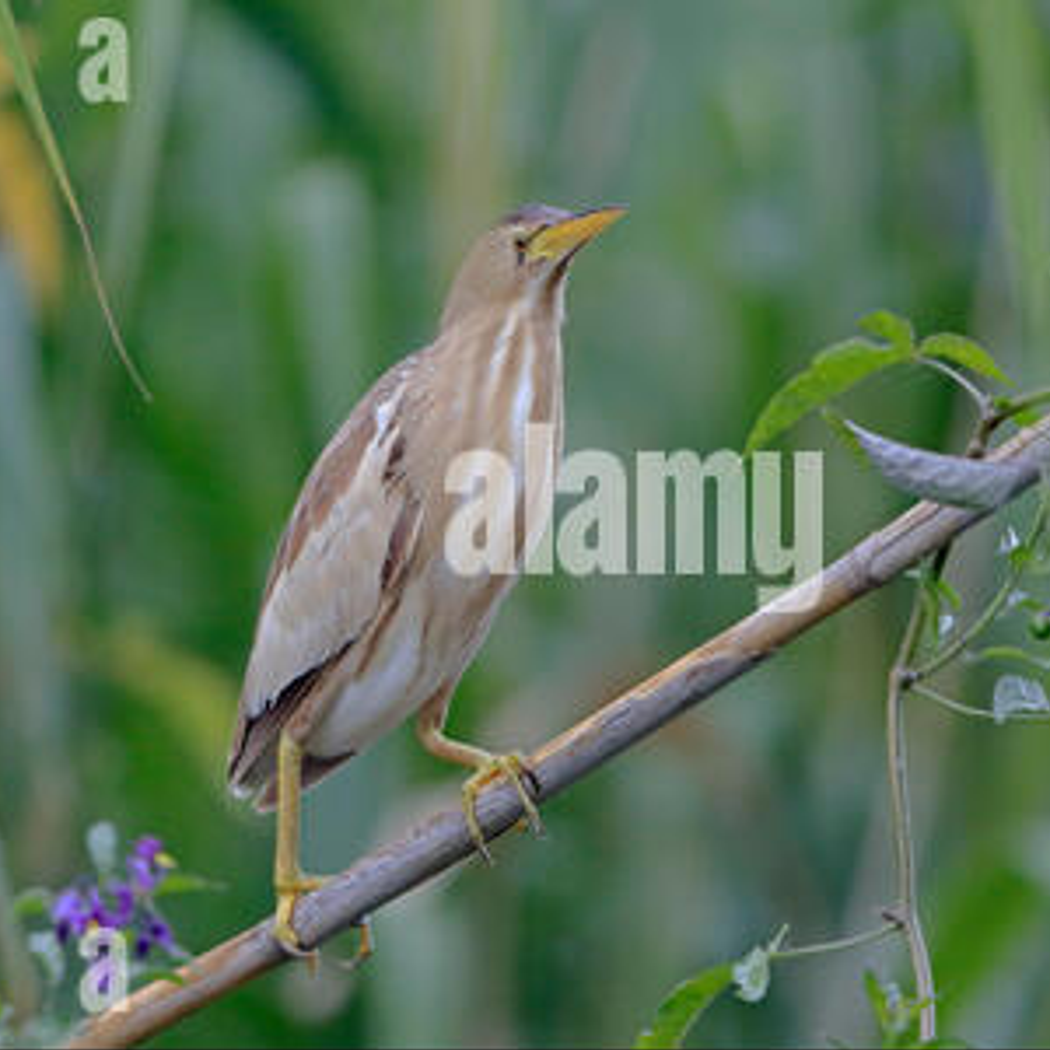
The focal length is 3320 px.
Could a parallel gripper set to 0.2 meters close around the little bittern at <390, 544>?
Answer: yes
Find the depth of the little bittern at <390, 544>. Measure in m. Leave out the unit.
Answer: 1.41
